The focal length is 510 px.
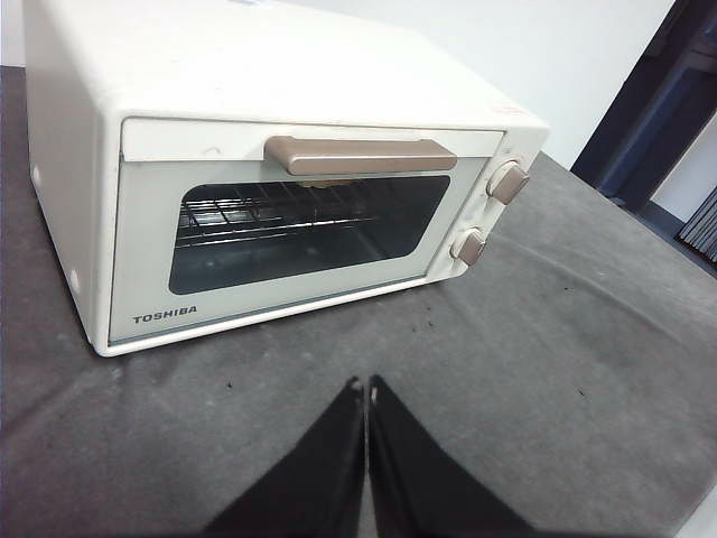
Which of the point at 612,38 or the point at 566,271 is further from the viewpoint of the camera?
the point at 612,38

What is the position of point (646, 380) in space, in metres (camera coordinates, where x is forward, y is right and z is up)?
(0.570, 0.312, -0.124)

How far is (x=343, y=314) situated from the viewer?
48.0 centimetres

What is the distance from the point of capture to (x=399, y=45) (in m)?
0.476

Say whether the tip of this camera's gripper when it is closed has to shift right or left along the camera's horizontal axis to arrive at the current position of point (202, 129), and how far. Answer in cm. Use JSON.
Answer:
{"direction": "left", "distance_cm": 8.5}

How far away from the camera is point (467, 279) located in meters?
0.602

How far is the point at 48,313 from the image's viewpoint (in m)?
0.373

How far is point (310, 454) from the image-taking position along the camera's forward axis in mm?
84

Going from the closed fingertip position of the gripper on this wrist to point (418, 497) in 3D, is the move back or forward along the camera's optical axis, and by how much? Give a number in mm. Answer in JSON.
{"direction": "back", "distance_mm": 51}

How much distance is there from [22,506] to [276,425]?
0.502ft

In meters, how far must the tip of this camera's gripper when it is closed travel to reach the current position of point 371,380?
0.313

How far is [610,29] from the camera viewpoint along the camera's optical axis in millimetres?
1341

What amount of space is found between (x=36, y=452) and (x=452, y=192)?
0.345 m

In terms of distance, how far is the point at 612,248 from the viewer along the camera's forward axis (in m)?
0.817

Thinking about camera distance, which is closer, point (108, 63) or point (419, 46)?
point (108, 63)

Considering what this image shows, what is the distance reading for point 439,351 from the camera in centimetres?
48.8

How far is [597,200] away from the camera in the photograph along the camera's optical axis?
0.968 m

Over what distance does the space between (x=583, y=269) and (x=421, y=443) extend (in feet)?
2.301

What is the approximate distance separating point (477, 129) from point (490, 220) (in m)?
0.128

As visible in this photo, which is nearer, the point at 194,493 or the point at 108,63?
the point at 108,63

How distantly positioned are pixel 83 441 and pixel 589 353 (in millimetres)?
495

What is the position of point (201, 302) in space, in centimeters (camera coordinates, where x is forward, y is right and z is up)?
(35.3, -11.5, -2.3)

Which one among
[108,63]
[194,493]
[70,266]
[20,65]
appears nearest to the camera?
[108,63]

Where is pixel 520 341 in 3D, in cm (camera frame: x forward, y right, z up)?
(54.3, 16.4, -7.7)

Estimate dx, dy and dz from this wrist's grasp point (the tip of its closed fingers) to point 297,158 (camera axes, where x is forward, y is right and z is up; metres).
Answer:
(0.149, -0.038, 0.089)

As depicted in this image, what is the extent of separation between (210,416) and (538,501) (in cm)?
25.6

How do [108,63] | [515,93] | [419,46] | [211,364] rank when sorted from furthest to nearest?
[515,93]
[419,46]
[211,364]
[108,63]
